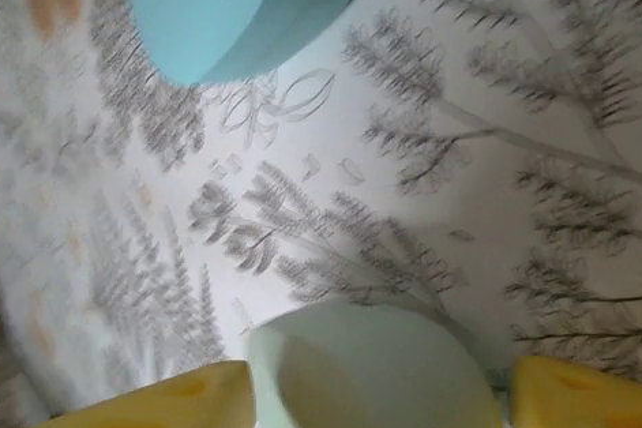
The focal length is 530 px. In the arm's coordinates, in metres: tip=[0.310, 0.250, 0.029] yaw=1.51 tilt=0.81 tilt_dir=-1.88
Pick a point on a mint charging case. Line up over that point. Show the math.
Mint charging case: at (374, 427)
Where the gripper would land: (384, 383)
Offset right in the picture ≈ 0.006 m
Offset up in the picture ≈ -0.001 m
Picture right, in the arm's axes = (cos(yaw), sin(yaw)) = (cos(1.51), sin(1.51)) = (0.061, 0.998)
Picture up, in the arm's axes = (-sin(yaw), cos(yaw)) = (-0.998, 0.061)
Move = offset right × picture right + offset up × picture up = 0.006 × (0.061, 0.998) + (-0.001) × (-0.998, 0.061) = (0.001, 0.006) m
New position = tip + move = (0.310, 0.250) + (0.001, 0.006) = (0.311, 0.256) m
Length of the move = √(0.001² + 0.006²) = 0.006 m
Lined up before moving (within 0.02 m)? 0.006 < 0.02, so yes
